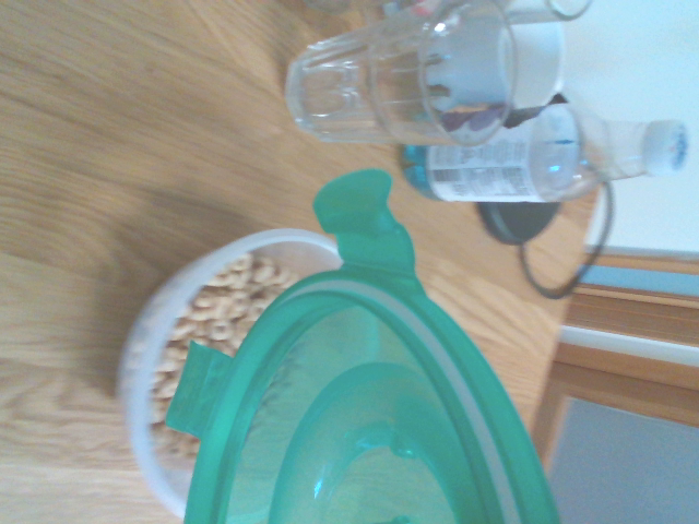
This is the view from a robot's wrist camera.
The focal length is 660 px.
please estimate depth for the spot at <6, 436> 33.8 centimeters from the camera.
